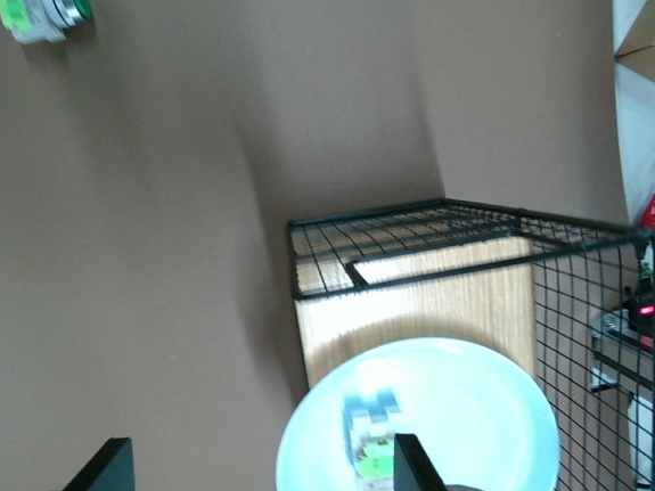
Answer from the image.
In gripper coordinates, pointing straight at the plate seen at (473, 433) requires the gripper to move down.
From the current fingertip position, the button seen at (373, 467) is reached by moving 59 mm to the right, 64 mm down and 102 mm forward.
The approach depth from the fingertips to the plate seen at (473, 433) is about 133 mm.
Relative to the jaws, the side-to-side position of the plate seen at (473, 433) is 133 mm to the right.
